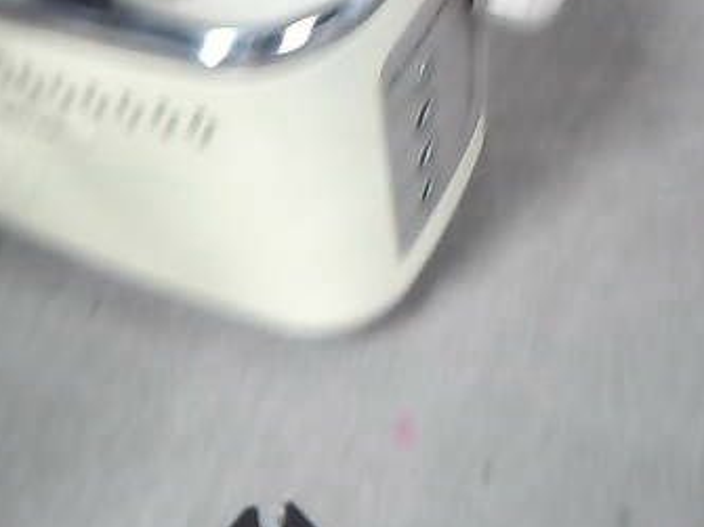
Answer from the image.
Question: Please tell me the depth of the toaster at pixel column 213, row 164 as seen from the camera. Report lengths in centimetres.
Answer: 31.4

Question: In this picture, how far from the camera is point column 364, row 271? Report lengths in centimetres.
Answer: 37.3

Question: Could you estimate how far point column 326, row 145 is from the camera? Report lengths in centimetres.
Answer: 30.5

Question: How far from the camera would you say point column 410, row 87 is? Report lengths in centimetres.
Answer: 32.2

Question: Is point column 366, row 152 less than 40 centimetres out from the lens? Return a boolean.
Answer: true

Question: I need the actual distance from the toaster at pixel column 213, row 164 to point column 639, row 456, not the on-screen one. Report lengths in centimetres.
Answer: 20.1

